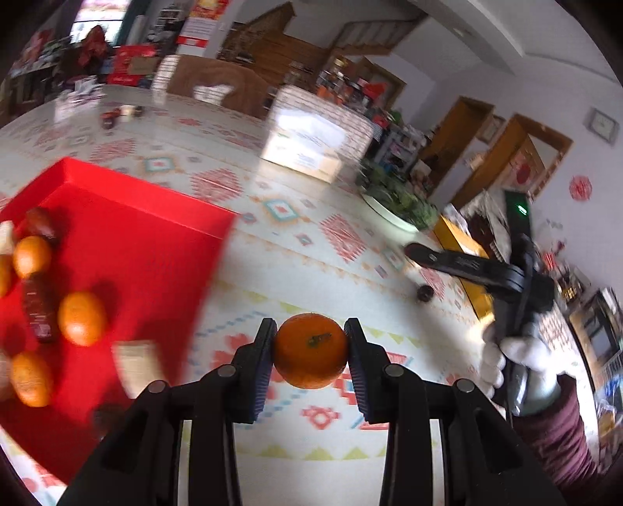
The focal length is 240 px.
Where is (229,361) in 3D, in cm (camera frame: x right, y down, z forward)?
(-5.6, 6.8, 14.9)

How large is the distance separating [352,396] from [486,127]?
3.530 meters

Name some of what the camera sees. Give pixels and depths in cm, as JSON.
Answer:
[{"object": "dark round fruit", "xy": [425, 293], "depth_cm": 30.0}, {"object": "red tray", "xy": [148, 249], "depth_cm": 17.0}, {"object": "orange tangerine", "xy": [310, 351], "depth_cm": 9.5}]

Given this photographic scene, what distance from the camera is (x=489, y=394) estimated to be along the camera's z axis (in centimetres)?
16.0

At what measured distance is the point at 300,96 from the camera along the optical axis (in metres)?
0.737

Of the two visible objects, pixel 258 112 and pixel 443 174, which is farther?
pixel 443 174

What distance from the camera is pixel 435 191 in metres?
2.966

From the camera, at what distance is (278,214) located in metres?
0.295

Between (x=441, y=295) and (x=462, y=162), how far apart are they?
3.106 meters

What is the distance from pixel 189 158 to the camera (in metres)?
0.297

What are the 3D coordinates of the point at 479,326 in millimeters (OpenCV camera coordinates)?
(314, 120, 355)

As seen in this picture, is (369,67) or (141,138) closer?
(141,138)

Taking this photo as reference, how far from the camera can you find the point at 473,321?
0.358 meters

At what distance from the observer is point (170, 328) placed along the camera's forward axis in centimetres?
14.1

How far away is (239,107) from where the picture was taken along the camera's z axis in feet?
2.359

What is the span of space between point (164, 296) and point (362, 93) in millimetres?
3309

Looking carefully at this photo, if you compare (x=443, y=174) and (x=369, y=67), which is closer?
(x=443, y=174)

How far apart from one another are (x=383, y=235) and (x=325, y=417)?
317mm
